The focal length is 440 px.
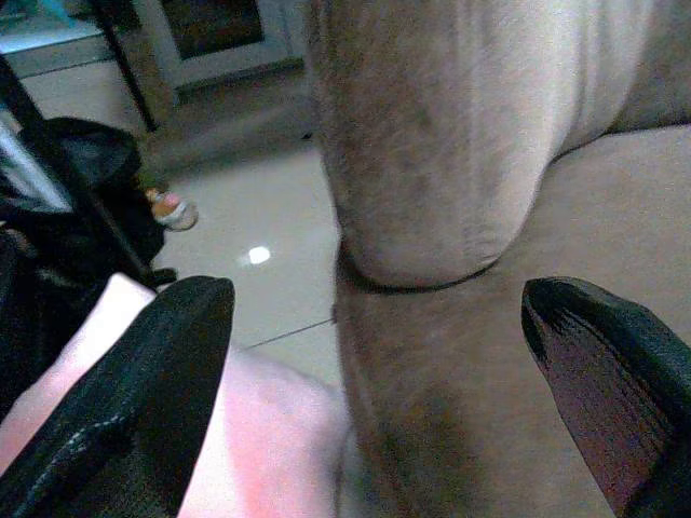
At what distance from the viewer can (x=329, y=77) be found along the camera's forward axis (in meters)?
0.224

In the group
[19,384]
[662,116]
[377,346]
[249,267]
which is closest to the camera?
[377,346]

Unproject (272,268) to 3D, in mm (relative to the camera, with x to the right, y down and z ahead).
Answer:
(-138, 25, 844)

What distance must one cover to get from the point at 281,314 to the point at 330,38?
24.10 inches

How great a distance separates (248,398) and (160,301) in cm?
47.1

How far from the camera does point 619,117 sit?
0.430 meters

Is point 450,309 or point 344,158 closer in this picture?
point 344,158

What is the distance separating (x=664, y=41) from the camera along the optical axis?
390 mm

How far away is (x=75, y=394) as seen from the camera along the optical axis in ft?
0.203

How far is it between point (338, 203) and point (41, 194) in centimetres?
72.2

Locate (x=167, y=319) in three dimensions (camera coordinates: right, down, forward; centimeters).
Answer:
(-3.0, 1.1, 7.4)

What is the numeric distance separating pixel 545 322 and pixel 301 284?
0.734 meters

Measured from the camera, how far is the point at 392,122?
8.83 inches

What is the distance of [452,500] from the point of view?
0.259m

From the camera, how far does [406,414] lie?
0.957ft

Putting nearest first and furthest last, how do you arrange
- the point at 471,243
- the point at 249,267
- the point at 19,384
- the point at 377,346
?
1. the point at 471,243
2. the point at 377,346
3. the point at 19,384
4. the point at 249,267

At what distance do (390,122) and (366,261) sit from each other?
106 mm

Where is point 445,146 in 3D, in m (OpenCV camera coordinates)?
(0.053, -0.057, 0.229)

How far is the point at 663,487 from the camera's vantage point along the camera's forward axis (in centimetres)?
6.3

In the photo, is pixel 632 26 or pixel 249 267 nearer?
pixel 632 26

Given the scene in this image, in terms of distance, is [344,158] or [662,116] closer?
[344,158]

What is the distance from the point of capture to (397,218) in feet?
0.851

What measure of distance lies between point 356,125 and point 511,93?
0.272 feet
